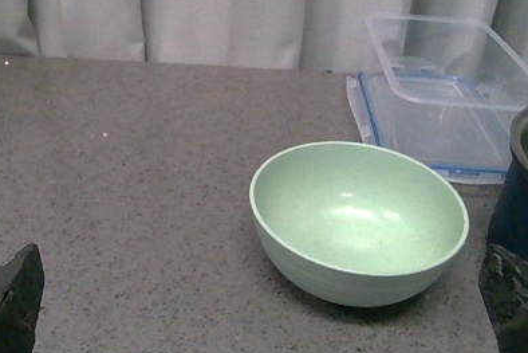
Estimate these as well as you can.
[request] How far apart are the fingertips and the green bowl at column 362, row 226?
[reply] approximately 31.6 centimetres
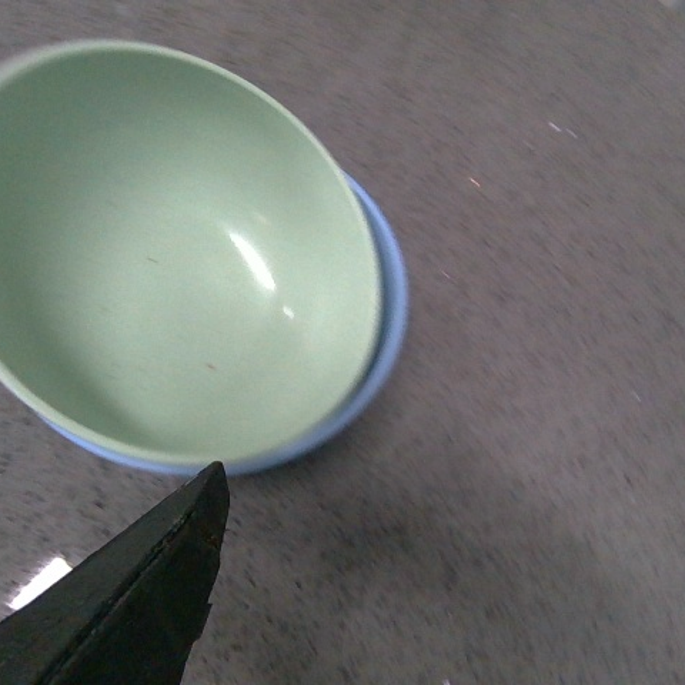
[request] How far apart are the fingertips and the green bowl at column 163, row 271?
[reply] approximately 17.6 centimetres
